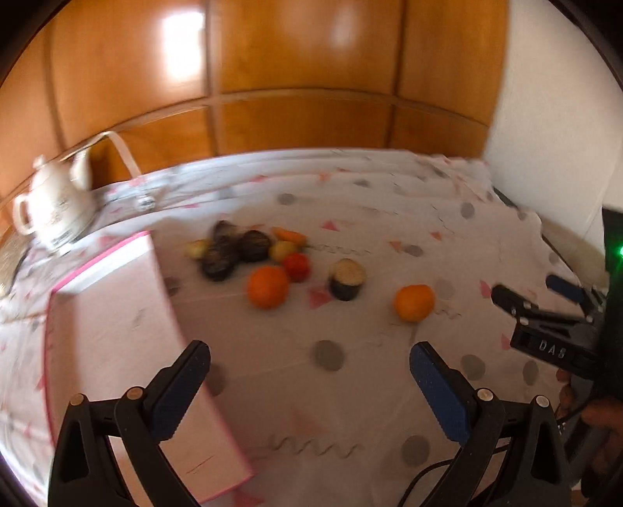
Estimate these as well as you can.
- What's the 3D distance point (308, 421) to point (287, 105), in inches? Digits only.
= 19.6
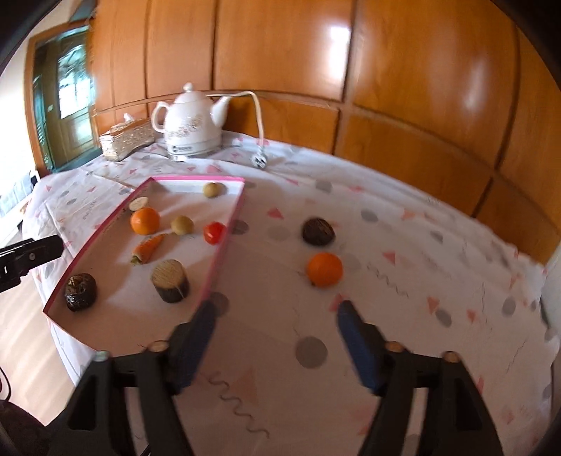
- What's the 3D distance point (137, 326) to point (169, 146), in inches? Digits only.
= 18.0
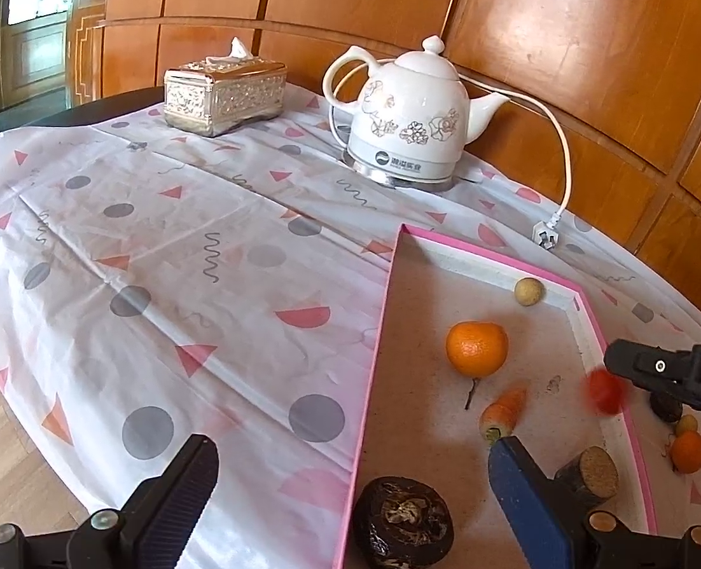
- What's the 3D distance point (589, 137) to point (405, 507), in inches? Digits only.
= 21.4
